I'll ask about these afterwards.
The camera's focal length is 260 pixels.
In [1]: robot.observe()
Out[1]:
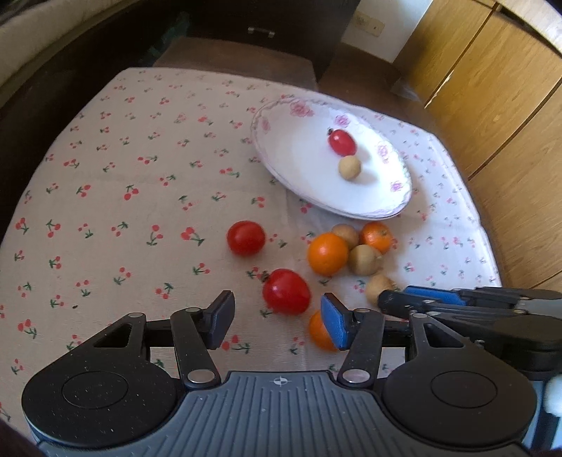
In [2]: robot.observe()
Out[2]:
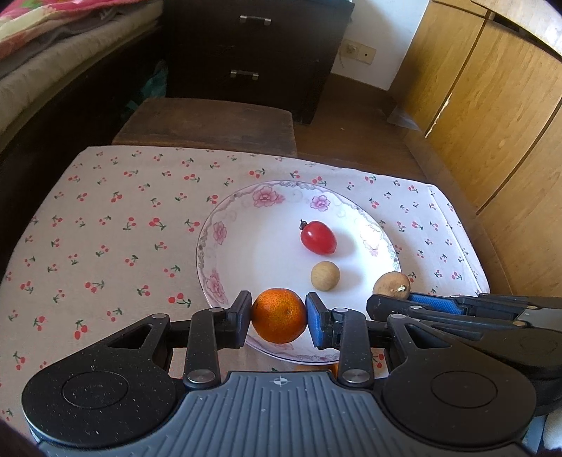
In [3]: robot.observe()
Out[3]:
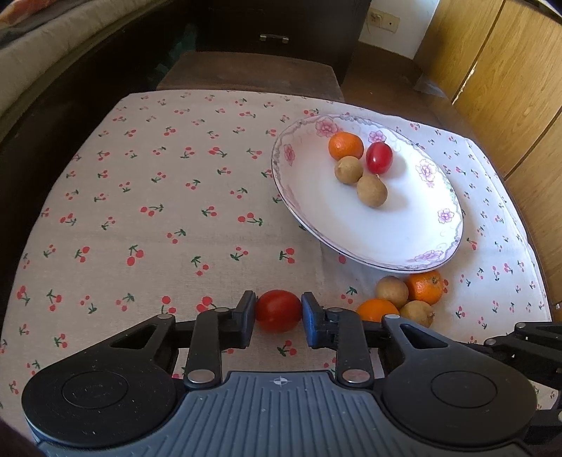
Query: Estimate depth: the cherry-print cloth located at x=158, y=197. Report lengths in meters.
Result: 0.202 meters.
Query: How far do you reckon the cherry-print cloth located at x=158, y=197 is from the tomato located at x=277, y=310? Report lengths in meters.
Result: 0.140 meters.
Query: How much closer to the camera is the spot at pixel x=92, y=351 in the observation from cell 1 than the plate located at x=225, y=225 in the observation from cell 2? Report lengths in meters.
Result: 0.174 meters.
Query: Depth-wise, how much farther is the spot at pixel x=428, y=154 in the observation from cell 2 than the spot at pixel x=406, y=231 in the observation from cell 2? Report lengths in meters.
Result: 0.569 meters.
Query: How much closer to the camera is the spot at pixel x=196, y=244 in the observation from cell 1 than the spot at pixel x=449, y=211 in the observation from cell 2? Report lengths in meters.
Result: 0.163 meters.
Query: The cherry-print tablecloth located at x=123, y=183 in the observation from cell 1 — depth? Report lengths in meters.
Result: 0.197 meters.
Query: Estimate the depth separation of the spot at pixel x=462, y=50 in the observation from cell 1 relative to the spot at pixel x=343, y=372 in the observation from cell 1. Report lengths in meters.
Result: 0.571 meters.
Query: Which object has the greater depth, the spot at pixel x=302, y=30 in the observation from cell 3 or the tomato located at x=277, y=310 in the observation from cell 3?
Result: The spot at pixel x=302, y=30 in the observation from cell 3.
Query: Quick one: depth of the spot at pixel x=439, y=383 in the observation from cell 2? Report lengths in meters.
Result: 0.051 meters.
